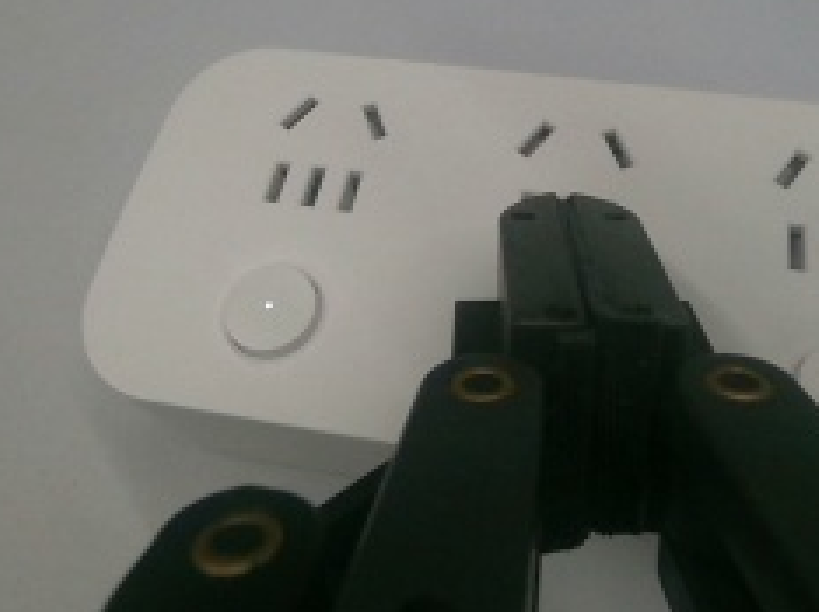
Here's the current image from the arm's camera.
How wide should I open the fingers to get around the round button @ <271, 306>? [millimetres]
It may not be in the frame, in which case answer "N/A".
15 mm

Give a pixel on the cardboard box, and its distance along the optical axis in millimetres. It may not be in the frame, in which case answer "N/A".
N/A

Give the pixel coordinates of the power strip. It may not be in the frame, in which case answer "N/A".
<404, 215>

